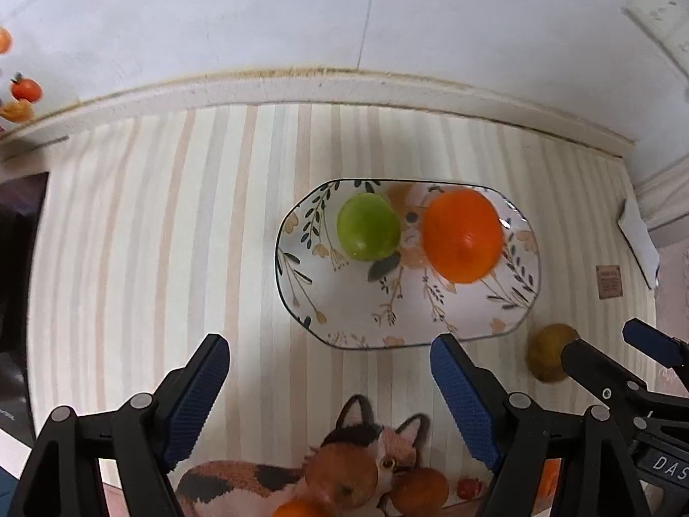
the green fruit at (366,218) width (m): 0.052
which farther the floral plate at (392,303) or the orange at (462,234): floral plate
